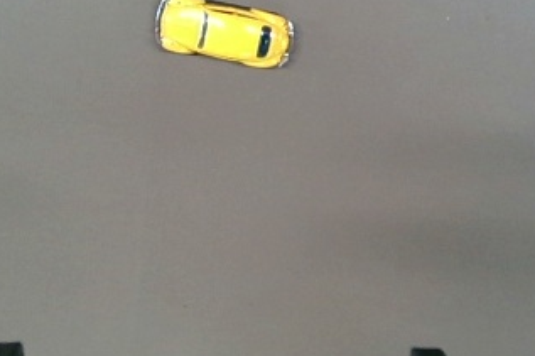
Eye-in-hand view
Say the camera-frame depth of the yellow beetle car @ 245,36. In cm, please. The yellow beetle car @ 245,36 sits about 52.0 cm away.
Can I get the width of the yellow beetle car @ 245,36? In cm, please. About 4.5 cm across.
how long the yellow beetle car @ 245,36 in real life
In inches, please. My estimate is 4.5 in.
